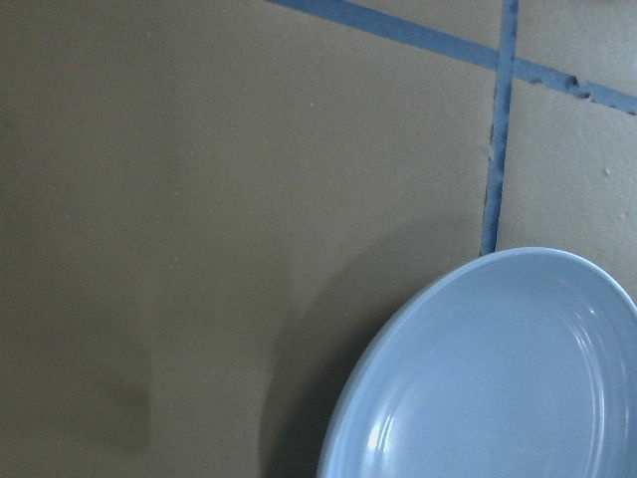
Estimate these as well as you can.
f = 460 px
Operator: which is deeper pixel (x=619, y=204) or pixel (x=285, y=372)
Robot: Pixel (x=619, y=204), I'd say.
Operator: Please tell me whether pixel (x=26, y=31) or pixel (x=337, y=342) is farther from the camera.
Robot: The farther one is pixel (x=337, y=342).
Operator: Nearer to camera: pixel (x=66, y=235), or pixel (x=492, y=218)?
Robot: Pixel (x=66, y=235) is closest.
